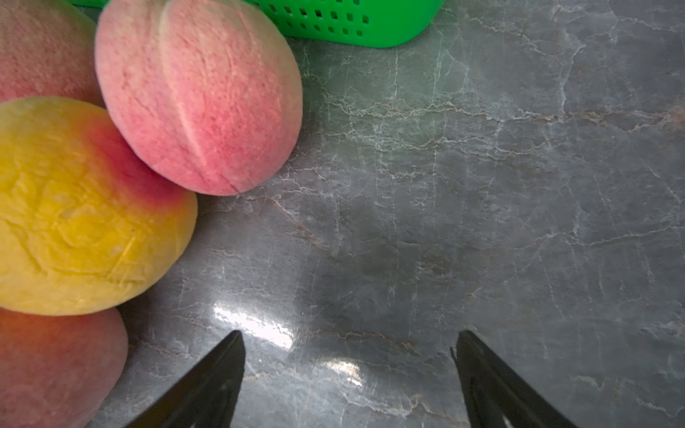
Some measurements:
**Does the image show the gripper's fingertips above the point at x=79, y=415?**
Yes.

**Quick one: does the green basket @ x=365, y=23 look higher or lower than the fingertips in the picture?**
Higher.

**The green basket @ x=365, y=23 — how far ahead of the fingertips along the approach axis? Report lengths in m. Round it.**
0.08 m.

